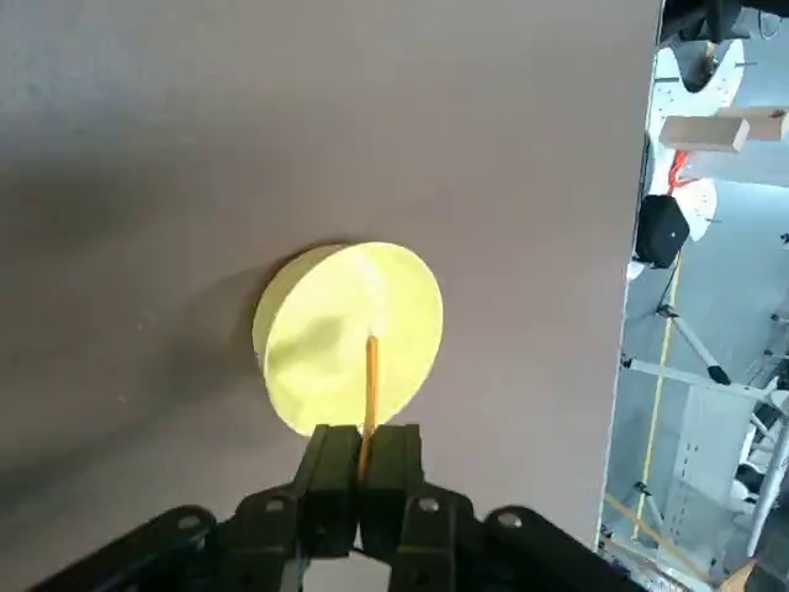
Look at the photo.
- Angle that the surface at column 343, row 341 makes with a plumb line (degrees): 85
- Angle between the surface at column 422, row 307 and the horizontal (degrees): 60
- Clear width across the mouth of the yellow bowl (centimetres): 10.9
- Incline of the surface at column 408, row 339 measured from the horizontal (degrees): 61
